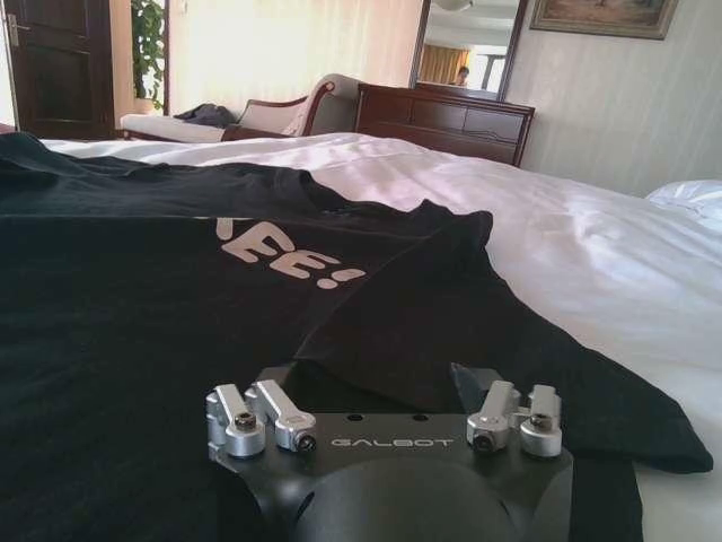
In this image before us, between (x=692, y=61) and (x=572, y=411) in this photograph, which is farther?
(x=692, y=61)

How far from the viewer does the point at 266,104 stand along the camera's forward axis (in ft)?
12.01

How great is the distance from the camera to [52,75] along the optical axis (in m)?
3.92

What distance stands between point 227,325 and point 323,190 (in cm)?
31.4

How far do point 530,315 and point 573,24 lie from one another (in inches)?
128.82

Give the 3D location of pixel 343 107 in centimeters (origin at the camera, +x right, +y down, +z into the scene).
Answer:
(-8.5, -114.3, 302.5)

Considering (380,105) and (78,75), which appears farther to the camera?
(78,75)

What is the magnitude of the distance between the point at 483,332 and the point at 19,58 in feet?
15.89

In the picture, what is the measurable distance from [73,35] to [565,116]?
4244 mm

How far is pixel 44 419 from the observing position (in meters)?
0.15

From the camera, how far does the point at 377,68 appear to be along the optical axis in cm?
334.6

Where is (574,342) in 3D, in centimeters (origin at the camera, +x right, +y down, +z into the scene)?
(12.3, 3.8, 24.7)

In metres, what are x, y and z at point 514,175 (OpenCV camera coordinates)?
(0.391, -0.243, 1.081)

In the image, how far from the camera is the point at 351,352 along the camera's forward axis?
21.8 cm

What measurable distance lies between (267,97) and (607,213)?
3560mm

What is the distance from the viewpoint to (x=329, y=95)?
2848 mm

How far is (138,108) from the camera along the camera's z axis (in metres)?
4.79

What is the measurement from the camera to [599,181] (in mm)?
2987

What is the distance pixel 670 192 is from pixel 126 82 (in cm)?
492.0

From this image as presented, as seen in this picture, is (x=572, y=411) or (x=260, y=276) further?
(x=260, y=276)

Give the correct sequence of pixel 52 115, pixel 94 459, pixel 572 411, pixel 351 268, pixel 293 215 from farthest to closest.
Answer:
pixel 52 115 → pixel 293 215 → pixel 351 268 → pixel 572 411 → pixel 94 459

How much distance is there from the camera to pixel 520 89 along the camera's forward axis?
3.03m

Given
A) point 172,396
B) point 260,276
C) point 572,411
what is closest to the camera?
point 172,396
